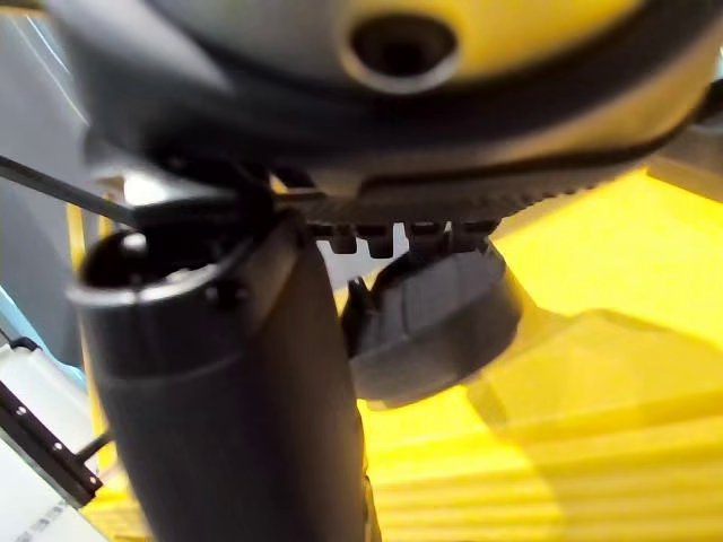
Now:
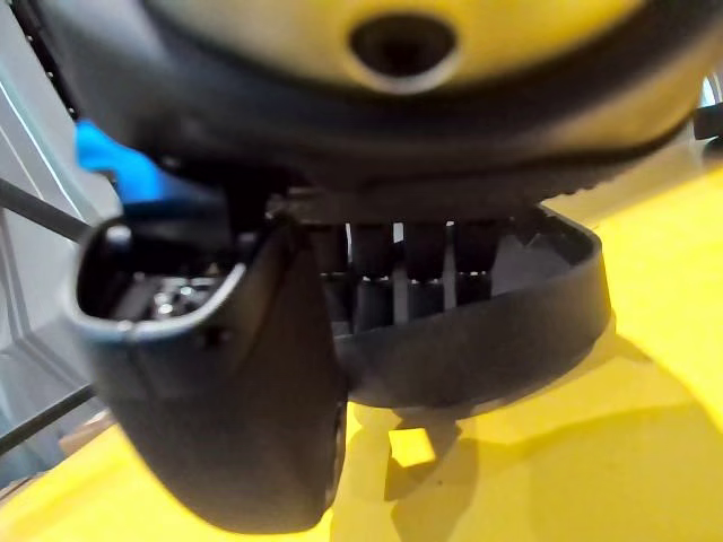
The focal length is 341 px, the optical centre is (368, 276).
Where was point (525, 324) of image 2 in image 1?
[404, 273]
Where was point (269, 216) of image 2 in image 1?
on the gripper
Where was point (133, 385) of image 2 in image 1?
on the gripper
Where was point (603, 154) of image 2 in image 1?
on the gripper
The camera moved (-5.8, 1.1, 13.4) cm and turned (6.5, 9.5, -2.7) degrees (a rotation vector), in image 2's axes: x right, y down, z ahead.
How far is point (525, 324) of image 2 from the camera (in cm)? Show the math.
In image 1: (404, 273)
Lens distortion: small
Corrected for the turn = (404, 273) rotated by (-6.5, -9.5, 2.7) degrees = (346, 312)
Disparity in x = 346 - 525 = -179 px
Pixels from centre = 346 - 368 = -22 px
Depth = (focal length * move right - pixels from centre * move ahead) / disparity = (341 * (-5.8) - (-22) * 13.4) / (-179) = (-1977.8 - (-294.8)) / (-179) = -1683 / (-179) = 9.4 cm
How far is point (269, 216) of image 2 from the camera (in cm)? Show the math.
In image 1: it moves with the camera, so can't triangulate
Depth ~ 5.6 cm
